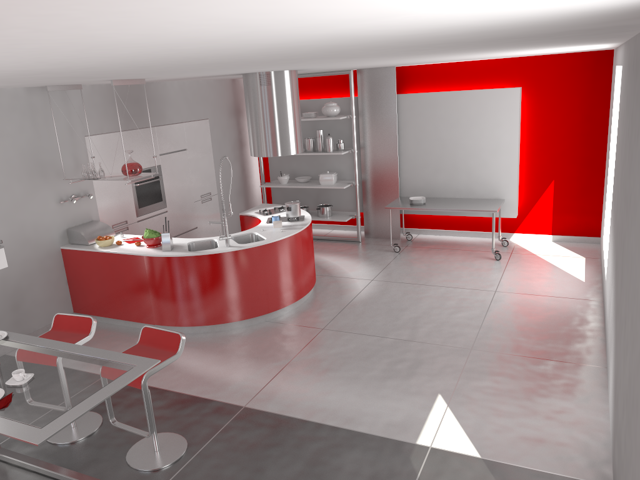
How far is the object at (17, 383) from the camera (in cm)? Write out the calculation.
Edges: (5, 383), (33, 377)
Real size: about 15.7 cm
Size in the image = sqrt((33 - 5)^2 + (383 - 377)^2) = 29 px
Focal length: about 550 px
Depth = focal length * real size / size in the image = 550 * 15.7 / 29 = 297.8 cm
